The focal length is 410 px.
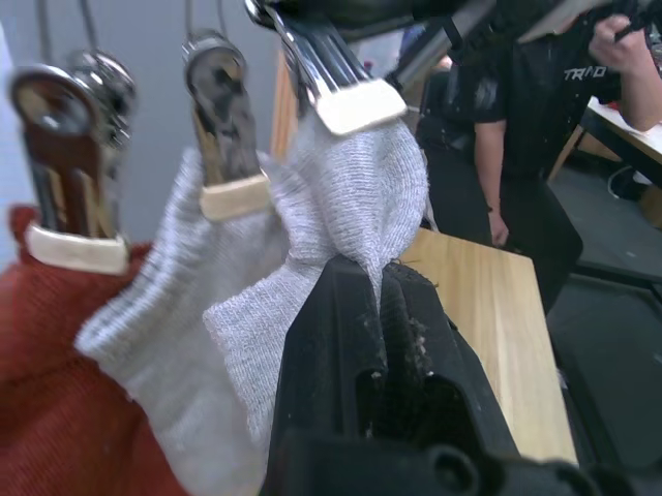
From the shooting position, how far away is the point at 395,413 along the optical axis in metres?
0.065

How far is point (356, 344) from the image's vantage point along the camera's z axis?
0.062 m

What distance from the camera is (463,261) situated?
1.606 ft

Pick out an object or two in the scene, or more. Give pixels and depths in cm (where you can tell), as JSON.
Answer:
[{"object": "person", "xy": [528, 124]}, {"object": "end clip", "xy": [352, 98], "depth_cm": 9.9}, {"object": "grey sock", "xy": [352, 197], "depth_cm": 8.9}]

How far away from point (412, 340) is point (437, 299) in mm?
15

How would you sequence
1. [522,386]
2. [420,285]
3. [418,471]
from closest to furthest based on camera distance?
[418,471] < [420,285] < [522,386]

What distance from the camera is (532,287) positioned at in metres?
0.442

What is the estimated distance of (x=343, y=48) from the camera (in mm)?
107

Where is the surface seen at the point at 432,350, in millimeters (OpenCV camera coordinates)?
(17, 17, 67)

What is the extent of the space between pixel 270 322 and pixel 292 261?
17 mm

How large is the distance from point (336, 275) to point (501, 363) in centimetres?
33.8

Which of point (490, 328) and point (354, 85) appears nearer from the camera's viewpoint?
point (354, 85)

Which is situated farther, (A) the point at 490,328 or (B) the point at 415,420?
(A) the point at 490,328

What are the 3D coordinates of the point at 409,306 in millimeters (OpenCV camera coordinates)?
(15, 11, 76)

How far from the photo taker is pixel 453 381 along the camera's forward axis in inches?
2.43

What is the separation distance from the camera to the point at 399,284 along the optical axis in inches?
3.22

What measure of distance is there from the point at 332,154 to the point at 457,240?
0.470m

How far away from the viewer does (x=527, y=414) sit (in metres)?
0.318
